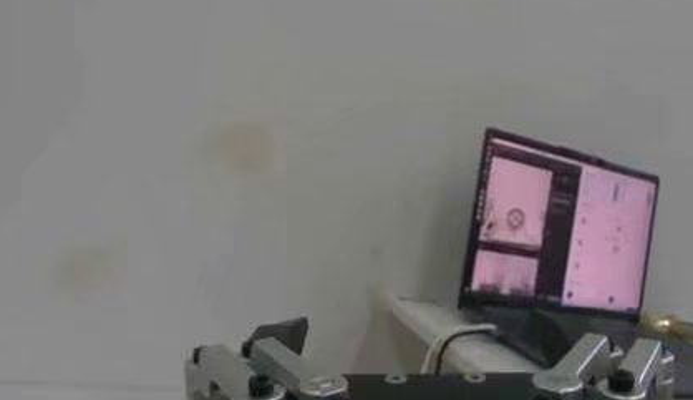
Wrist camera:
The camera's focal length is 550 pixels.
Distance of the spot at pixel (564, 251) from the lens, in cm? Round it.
Approximately 77 centimetres.

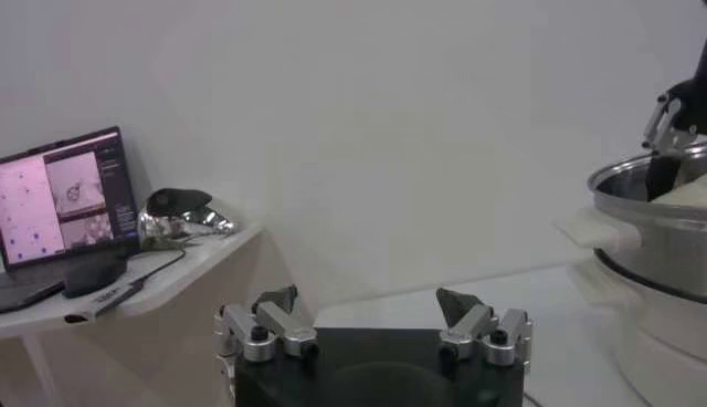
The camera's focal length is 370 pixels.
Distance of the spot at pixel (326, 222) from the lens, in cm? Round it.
Approximately 72 centimetres.

